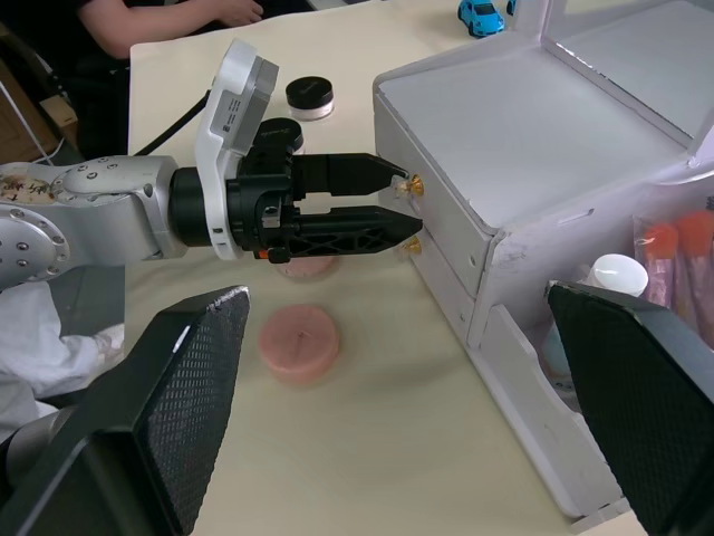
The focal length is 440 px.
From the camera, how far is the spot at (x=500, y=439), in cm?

27.3 centimeters

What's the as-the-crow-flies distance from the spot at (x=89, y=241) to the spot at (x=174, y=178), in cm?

6.0 centimeters

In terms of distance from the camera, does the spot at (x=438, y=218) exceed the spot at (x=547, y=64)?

no

